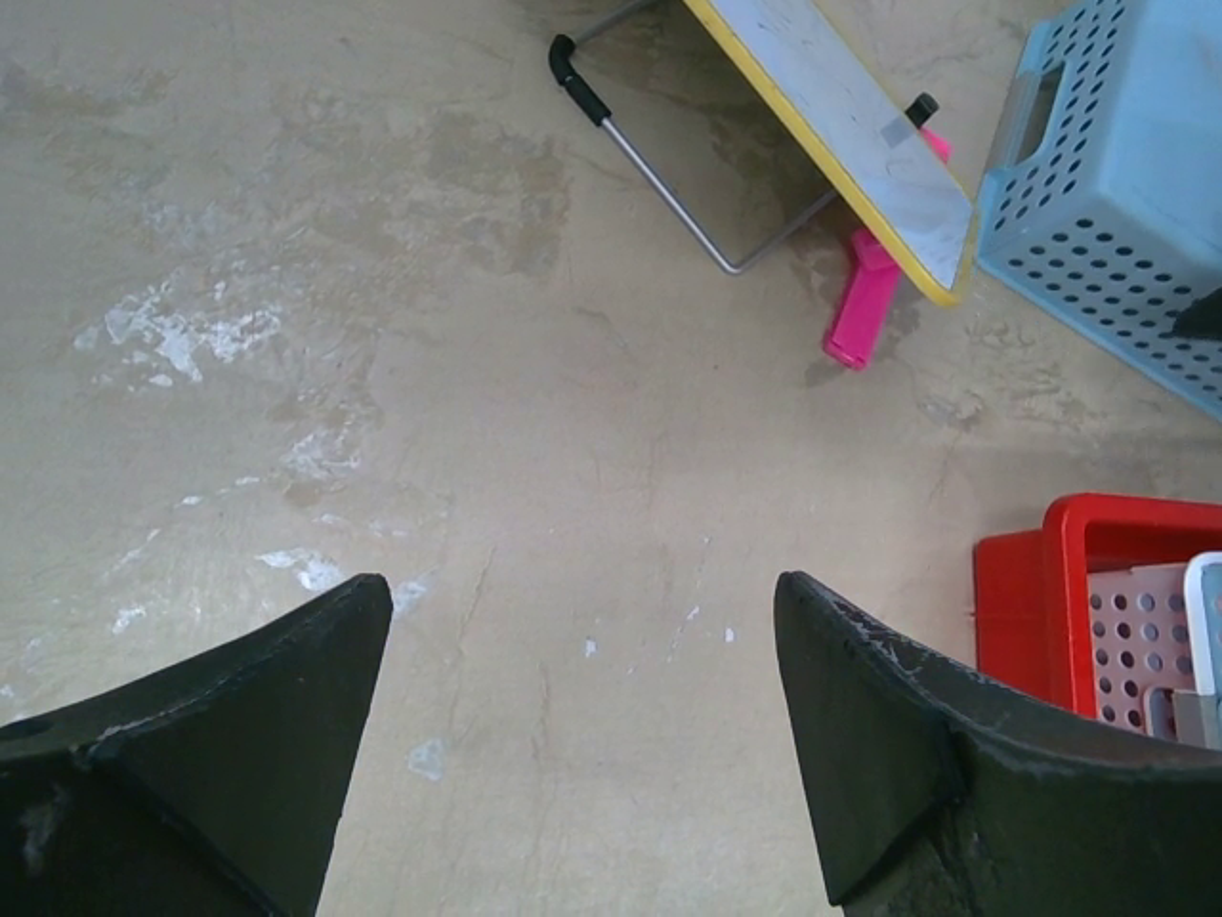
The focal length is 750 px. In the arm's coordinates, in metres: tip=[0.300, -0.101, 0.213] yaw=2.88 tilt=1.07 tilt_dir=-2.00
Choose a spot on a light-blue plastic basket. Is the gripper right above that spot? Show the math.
Light-blue plastic basket: pixel (1100, 228)
Going straight down, the gripper lands at: (471, 608)
Error right in the picture ≈ 0.312 m
Error up in the picture ≈ 0.197 m
Picture right, in the arm's axes = (cos(yaw), sin(yaw)) = (cos(2.88), sin(2.88)) = (-0.966, 0.259)
Picture up, in the arm's axes = (-sin(yaw), cos(yaw)) = (-0.259, -0.966)
Move = error right · picture right + error up · picture up = 0.312 · (-0.966, 0.259) + 0.197 · (-0.259, -0.966) = (-0.352, -0.109) m
New position = tip + move = (0.300, -0.101) + (-0.352, -0.109) = (-0.052, -0.210) m
Distance to move = √((-0.352)² + (-0.109)²) = 0.368 m
Lined up (within 0.02 m)? 0.368 ≥ 0.02, so no
